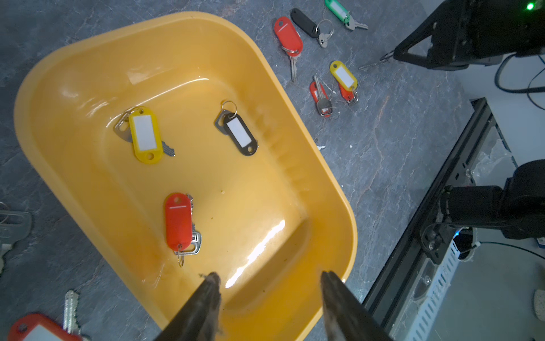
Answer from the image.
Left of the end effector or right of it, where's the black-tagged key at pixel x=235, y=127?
Easy: left.
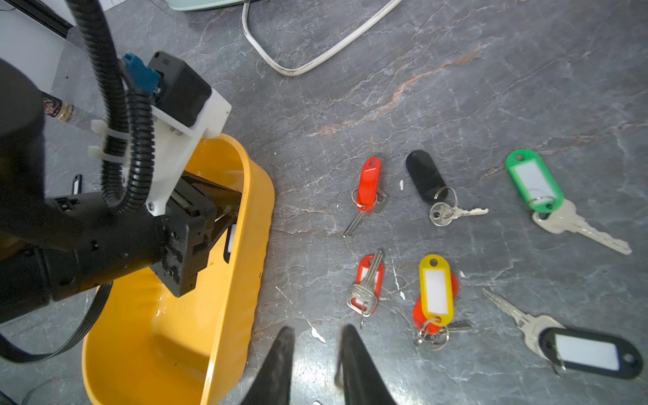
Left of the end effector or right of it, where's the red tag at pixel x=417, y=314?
Easy: right.
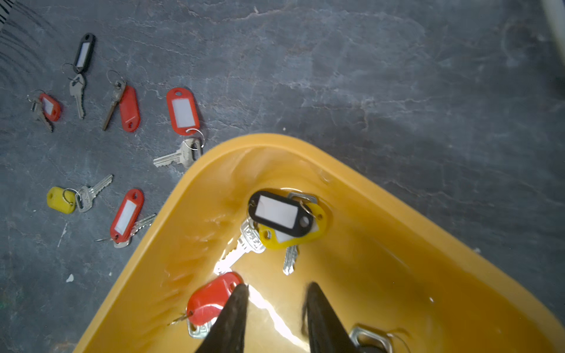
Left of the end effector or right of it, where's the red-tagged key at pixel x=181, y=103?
Easy: left.
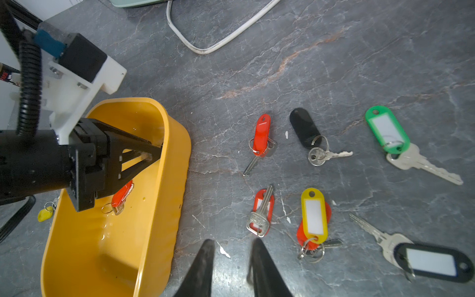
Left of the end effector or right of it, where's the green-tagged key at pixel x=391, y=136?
Easy: right.
